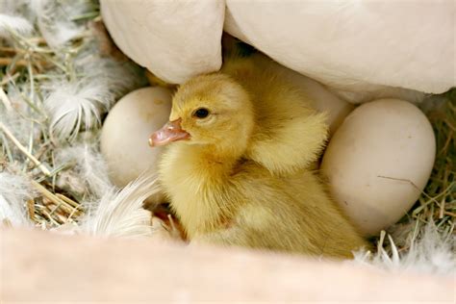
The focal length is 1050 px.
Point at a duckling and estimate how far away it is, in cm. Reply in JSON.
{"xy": [249, 165], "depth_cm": 50.3}
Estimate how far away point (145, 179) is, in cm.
52.9
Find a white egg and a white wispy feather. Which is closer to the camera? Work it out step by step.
White egg: pixel (380, 162), depth: about 50.3 cm
White wispy feather: pixel (87, 95), depth: about 57.2 cm
Compare the depths: 50.3 < 57.2
Closer to the camera: white egg
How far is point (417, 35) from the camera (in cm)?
44.8
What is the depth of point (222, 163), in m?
0.50
